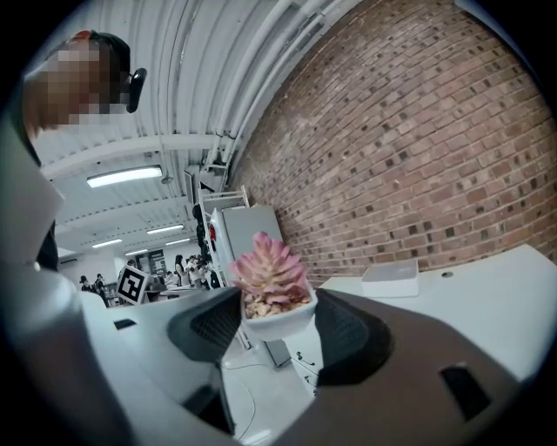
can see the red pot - no
flowers in view - yes
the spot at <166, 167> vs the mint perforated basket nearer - not visible
depth of the spot at <282, 178> - 4.0 ft
sensor-to-spot at <271, 190> distance - 4.6 ft
